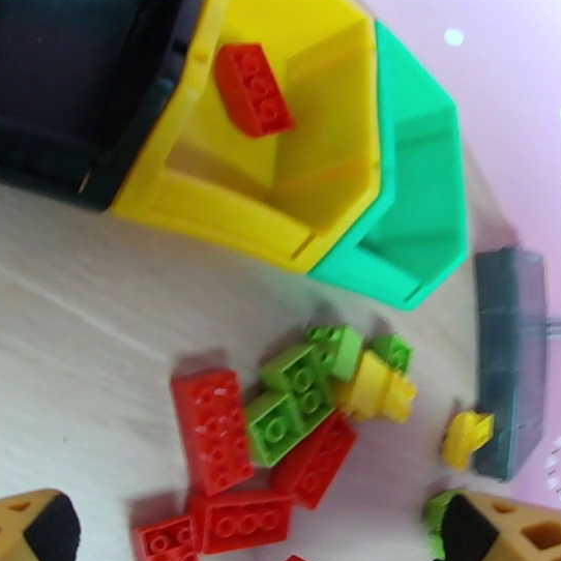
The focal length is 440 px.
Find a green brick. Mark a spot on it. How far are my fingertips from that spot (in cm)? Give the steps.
Where the fingertips would meet: at (268, 521), depth ≈ 9.0 cm
Green brick: at (337, 345), depth ≈ 27.0 cm
Ahead = object depth - fingertip depth = 27.0 - 9.0 = 18.0 cm
Right of the fingertips ≈ 4.8 cm
Down from the fingertips ≈ -2.5 cm
Straight-line distance = √(ahead² + right² + down²) = √(18.0² + 4.8² + (-2.5)²) = 18.8 cm
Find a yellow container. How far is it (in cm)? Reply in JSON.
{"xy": [185, 183], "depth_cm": 18.2}
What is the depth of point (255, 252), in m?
0.224
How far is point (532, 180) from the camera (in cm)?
51.1
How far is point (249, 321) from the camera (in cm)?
26.2
